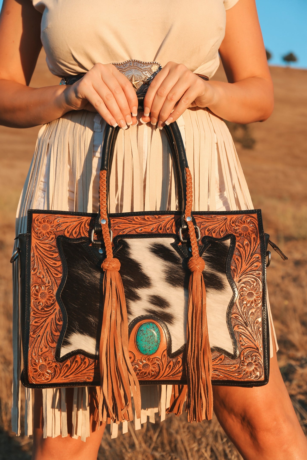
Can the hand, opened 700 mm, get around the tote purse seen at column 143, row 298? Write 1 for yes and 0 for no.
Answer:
1
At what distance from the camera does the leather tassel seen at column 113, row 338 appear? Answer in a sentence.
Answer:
The camera sees the leather tassel seen at column 113, row 338 at a depth of 1039 mm.
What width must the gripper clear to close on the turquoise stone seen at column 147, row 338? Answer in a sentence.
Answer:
The turquoise stone seen at column 147, row 338 has a width of 39 mm.
